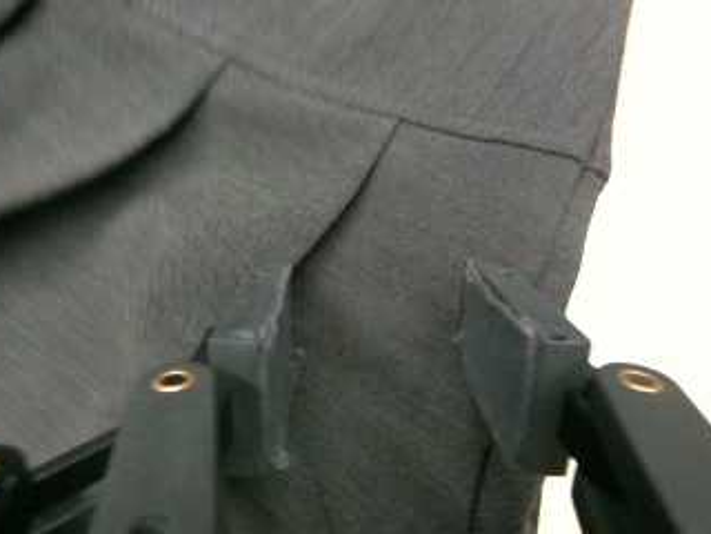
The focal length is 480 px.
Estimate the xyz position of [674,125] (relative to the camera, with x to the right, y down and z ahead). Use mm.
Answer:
(98, -43, 152)

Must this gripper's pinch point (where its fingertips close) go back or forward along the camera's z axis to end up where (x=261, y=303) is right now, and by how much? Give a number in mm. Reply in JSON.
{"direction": "back", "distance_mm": 31}

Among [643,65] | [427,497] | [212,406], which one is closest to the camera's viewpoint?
[212,406]

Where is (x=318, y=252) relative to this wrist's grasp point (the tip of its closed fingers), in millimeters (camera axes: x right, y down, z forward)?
(-12, -10, 1)

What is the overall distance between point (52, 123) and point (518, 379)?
0.507 ft

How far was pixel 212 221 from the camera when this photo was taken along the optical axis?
119 mm

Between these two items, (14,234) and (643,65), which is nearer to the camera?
(14,234)

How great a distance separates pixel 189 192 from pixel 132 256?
23 mm

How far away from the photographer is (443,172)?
12.4cm

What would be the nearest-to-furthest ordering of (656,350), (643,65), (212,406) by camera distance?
(212,406)
(656,350)
(643,65)

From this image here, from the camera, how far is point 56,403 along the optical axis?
0.100 meters

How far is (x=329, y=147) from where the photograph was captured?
130 mm

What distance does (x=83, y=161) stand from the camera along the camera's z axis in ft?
0.449

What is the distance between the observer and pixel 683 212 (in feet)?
0.453

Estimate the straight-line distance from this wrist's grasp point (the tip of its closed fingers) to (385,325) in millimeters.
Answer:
13

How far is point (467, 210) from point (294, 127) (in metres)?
0.055

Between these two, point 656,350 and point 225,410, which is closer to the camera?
point 225,410

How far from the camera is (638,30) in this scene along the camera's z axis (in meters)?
0.171

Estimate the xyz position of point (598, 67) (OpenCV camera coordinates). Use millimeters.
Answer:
(73, -60, 148)

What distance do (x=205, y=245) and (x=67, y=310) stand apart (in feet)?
0.122

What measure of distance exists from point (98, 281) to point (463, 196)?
3.63 inches

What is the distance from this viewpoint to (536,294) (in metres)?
0.082

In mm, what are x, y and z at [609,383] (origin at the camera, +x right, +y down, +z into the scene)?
(34, 15, 66)

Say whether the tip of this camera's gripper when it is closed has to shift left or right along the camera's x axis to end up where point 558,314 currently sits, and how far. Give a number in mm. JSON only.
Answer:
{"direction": "right", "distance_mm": 28}

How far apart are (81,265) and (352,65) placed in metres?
0.099

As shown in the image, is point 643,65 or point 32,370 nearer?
point 32,370

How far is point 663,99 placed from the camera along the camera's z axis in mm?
157
